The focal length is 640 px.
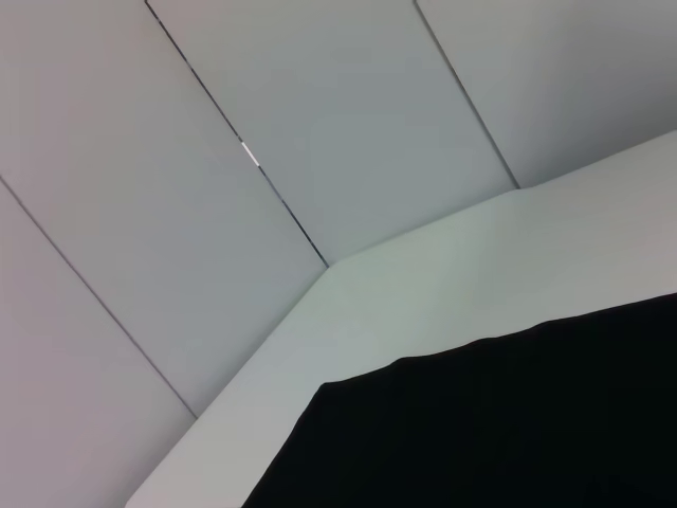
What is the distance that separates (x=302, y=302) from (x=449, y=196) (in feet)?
1.024

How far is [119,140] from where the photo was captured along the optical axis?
3.107 feet

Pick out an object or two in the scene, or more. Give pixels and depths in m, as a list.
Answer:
- white table (423, 287): 0.843 m
- shirt (508, 424): 0.498 m

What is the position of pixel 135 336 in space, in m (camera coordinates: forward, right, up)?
(0.914, -0.296, -0.113)

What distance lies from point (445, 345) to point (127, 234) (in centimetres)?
50.9

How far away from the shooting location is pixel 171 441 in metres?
0.922

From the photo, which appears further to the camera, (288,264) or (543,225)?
(288,264)

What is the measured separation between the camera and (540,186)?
908 mm

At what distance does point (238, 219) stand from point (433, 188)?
0.326 m

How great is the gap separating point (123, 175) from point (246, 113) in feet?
0.771

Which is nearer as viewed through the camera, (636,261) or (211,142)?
(636,261)

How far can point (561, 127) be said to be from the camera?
0.878 m

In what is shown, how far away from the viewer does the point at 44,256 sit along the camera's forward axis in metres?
0.848

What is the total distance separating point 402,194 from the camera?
40.68 inches

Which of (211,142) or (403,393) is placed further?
(211,142)

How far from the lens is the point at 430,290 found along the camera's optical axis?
824mm

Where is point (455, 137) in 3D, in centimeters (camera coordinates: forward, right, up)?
(94.2, 16.2, 17.5)

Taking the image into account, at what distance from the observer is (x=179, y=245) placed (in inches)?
38.85
